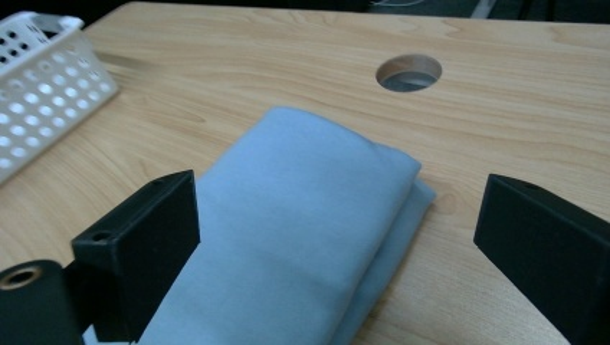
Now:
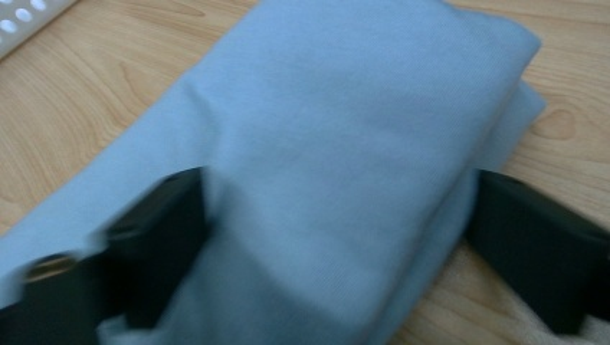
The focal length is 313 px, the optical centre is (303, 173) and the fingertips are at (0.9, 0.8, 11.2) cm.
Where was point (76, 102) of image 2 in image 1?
[105, 193]
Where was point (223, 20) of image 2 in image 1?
[220, 126]
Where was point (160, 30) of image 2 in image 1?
[170, 133]
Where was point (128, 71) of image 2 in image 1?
[147, 166]
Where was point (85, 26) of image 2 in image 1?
[108, 129]
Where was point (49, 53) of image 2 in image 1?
[78, 152]
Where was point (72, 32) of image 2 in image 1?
[97, 133]
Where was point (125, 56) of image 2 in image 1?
[144, 155]
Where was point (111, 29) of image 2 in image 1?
[130, 131]
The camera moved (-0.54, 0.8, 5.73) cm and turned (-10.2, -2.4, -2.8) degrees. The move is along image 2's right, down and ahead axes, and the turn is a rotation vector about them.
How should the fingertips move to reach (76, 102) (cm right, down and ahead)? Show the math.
Match in image 1: (105, 193)
Lens distortion: small
Corrected for the turn = (105, 193) rotated by (10.2, 2.4, 2.8) degrees = (122, 128)
Parallax in x = 122 - 76 = 46 px
Pixels from centre = 122 - 303 = -181 px
Depth = (focal length * move right - pixels from centre * move ahead) / parallax = (313 * (-0.54) - (-181) * 5.73) / 46 = (-169.02 - (-1037.13)) / 46 = 868.11 / 46 = 18.9 cm
Right of the camera = (x - centre x) * depth / focal length = (76 - 303) * 18.9 / 313 = -13.7 cm
Down from the camera = (y - centre y) * depth / focal length = (102 - 173) * 18.9 / 313 = -4.3 cm
From the fingertips = (right, down, depth) - fingertips = (-13.7, -4.3, 18.9) - (0.9, 0.8, 11.2) = (-14.6, -5.1, 7.7) cm
Is that point where the fingertips would close? no
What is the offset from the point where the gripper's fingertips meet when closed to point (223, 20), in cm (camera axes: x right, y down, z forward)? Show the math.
Match in image 1: (220, 126)
Lens distortion: small
Corrected for the turn = (220, 126) rotated by (10.2, 2.4, 2.8) degrees = (234, 64)
Parallax in y = 64 - 20 = 44 px
Pixels from centre = 64 - 173 = -109 px
Depth = (focal length * move down - pixels from centre * move ahead) / parallax = (313 * 0.8 - (-109) * 5.73) / 44 = (250.4 - (-624.57)) / 44 = 874.97 / 44 = 19.9 cm
Right of the camera = (x - centre x) * depth / focal length = (223 - 303) * 19.9 / 313 = -5.1 cm
Down from the camera = (y - centre y) * depth / focal length = (20 - 173) * 19.9 / 313 = -9.7 cm
From the fingertips = (right, down, depth) - fingertips = (-5.1, -9.7, 19.9) - (0.9, 0.8, 11.2) = (-6.0, -10.5, 8.7) cm
Is that point where the fingertips would close? no
